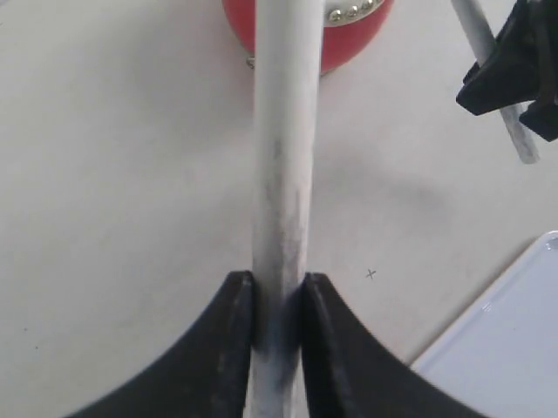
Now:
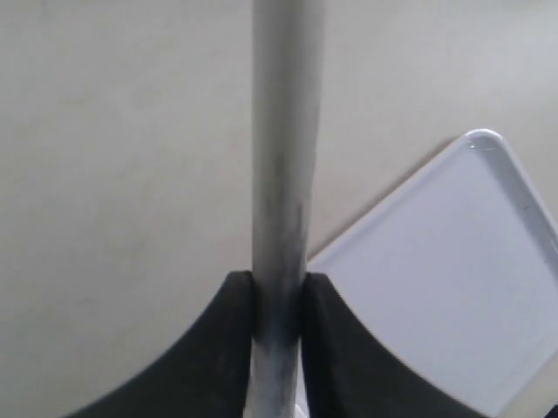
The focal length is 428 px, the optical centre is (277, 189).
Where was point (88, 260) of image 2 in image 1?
hidden
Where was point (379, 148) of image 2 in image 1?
[462, 256]
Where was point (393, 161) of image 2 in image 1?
[477, 266]
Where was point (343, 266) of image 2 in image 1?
[441, 366]
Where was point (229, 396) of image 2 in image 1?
on the gripper
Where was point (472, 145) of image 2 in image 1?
[549, 247]
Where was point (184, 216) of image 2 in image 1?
hidden
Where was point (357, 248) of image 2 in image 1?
[453, 349]
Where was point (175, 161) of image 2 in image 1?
hidden
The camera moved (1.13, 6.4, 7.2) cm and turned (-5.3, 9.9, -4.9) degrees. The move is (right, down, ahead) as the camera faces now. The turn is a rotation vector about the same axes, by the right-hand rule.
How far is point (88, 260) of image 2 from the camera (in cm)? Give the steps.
Match in image 1: hidden, so can't triangulate
Depth by eye: about 26.9 cm
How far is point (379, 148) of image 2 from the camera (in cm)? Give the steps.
Match in image 1: (462, 256)
Lens distortion: small
Corrected for the turn = (462, 256) rotated by (5.3, -9.9, 4.9) degrees = (374, 225)
Disparity in y = 225 - 148 = 77 px
Pixels from centre = 225 - 189 = 36 px
Depth = (focal length * move down - pixels from centre * move ahead) / disparity = (428 * 6.4 - 36 * 7.2) / 77 = (2739.2 - 259.2) / 77 = 2480 / 77 = 32.2 cm
